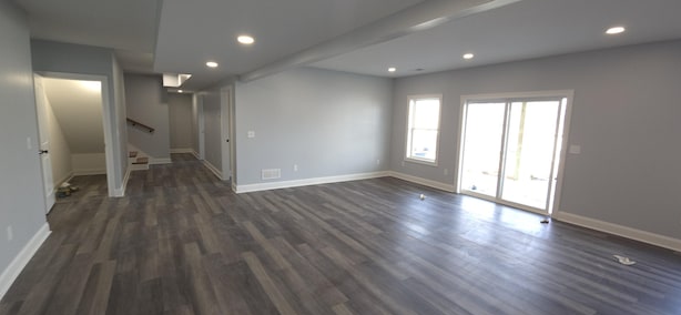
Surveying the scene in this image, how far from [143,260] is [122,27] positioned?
285 cm

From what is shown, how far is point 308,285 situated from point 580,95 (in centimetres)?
462

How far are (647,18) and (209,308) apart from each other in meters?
4.69

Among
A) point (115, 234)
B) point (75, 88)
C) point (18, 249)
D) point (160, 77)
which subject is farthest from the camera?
point (160, 77)

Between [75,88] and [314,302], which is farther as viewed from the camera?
[75,88]

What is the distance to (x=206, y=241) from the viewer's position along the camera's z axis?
3468mm

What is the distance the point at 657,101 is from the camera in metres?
3.73

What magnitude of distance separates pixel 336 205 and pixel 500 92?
3.52 metres

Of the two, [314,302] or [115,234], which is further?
[115,234]

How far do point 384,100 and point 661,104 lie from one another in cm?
467

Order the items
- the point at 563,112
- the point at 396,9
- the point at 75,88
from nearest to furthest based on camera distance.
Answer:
the point at 396,9, the point at 563,112, the point at 75,88

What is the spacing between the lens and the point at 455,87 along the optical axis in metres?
5.99

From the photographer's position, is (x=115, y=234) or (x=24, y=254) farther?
(x=115, y=234)

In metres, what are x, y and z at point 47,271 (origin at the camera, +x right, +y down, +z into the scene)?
(-2.73, 1.06, 2.72)

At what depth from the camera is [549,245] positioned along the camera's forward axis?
11.9 feet

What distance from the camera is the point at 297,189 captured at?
238 inches

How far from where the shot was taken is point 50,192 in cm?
448

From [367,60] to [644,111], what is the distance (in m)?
3.81

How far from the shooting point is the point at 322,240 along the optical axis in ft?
11.7

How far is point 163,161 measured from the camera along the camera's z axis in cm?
890

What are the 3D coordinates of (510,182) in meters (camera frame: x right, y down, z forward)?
(3.06, 0.45, 5.38)

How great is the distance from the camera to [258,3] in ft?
7.02

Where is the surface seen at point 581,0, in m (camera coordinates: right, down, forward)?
(1.98, -1.29, 2.45)
